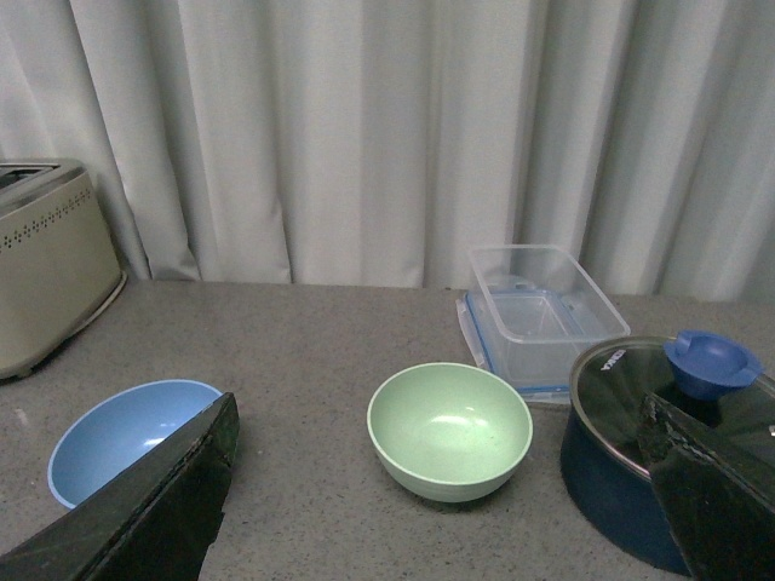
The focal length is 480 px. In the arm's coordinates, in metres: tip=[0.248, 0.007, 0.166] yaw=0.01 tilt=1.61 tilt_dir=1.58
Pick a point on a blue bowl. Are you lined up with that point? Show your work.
Blue bowl: pixel (122, 429)
Where the gripper would land if lowered vertically: below the picture
Gap right in the picture ≈ -0.248 m
Gap up in the picture ≈ 0.239 m
Picture right, in the arm's axes = (cos(yaw), sin(yaw)) = (cos(0.01), sin(0.01)) = (1.000, 0.010)
Picture up, in the arm's axes = (-sin(yaw), cos(yaw)) = (-0.010, 1.000)
Move = gap right × picture right + gap up × picture up = -0.248 × (1.000, 0.010) + 0.239 × (-0.010, 1.000) = (-0.250, 0.237) m
New position = tip + move = (0.248, 0.007) + (-0.250, 0.237) = (-0.002, 0.244) m
Length of the move = √((-0.250)² + 0.237²) = 0.344 m
Lined up (within 0.02 m)? 0.344 ≥ 0.02, so no
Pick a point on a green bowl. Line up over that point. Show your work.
Green bowl: pixel (451, 426)
Where the gripper would land if lowered vertically: below the picture
Gap right in the picture ≈ 0.043 m
Gap up in the picture ≈ 0.260 m
Picture right, in the arm's axes = (cos(yaw), sin(yaw)) = (cos(0.01), sin(0.01)) = (1.000, 0.010)
Picture up, in the arm's axes = (-sin(yaw), cos(yaw)) = (-0.010, 1.000)
Move = gap right × picture right + gap up × picture up = 0.043 × (1.000, 0.010) + 0.260 × (-0.010, 1.000) = (0.040, 0.260) m
New position = tip + move = (0.248, 0.007) + (0.040, 0.260) = (0.288, 0.267) m
Length of the move = √(0.040² + 0.260²) = 0.263 m
Lined up already (within 0.02 m)? 0.263 ≥ 0.02, so no
